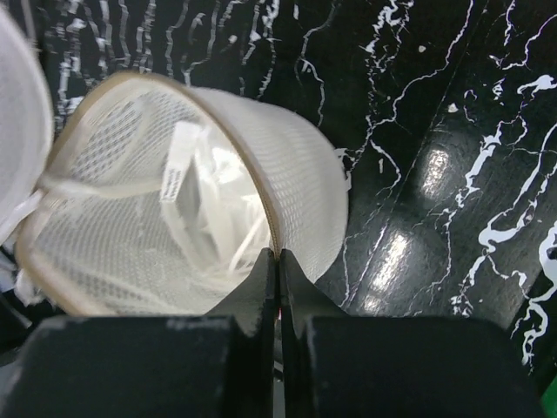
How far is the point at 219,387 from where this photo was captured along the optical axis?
34 mm

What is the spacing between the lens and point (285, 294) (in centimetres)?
9.6

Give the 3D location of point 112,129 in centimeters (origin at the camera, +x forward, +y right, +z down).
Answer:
(17.9, -9.0, -4.4)

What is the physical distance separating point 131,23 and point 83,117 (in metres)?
0.21

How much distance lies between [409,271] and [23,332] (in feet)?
1.30

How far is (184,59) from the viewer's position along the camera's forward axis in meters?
0.31

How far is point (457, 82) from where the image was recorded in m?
0.24

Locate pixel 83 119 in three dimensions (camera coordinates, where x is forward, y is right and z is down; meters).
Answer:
(0.170, -0.100, -0.047)

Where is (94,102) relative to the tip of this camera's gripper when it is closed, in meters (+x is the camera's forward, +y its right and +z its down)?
(0.018, -0.091, -0.074)

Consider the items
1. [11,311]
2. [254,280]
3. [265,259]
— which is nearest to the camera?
[254,280]

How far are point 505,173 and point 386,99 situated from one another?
0.10 metres

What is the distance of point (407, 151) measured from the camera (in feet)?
0.87

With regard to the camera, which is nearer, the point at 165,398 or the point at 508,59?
the point at 165,398

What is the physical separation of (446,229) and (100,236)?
246mm

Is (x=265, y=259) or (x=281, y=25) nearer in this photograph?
(x=265, y=259)

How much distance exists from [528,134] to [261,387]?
10.28 inches

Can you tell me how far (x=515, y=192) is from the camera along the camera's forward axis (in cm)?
24.5

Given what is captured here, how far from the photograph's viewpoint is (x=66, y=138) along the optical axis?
171mm

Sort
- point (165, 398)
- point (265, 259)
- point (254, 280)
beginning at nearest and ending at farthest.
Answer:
1. point (165, 398)
2. point (254, 280)
3. point (265, 259)

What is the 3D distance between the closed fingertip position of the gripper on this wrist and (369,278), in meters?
0.17

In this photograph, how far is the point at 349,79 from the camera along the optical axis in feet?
0.88

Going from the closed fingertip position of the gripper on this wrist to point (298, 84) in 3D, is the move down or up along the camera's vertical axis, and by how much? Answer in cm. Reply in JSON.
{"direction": "up", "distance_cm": 12.5}

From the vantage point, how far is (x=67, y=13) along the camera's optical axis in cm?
34.8

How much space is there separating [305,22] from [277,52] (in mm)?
32

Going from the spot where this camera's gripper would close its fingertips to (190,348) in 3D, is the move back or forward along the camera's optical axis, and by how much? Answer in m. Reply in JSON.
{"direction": "back", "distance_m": 0.117}

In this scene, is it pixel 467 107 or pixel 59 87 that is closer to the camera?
pixel 467 107

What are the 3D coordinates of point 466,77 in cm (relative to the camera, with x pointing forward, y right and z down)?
(24.0, 13.1, -9.7)
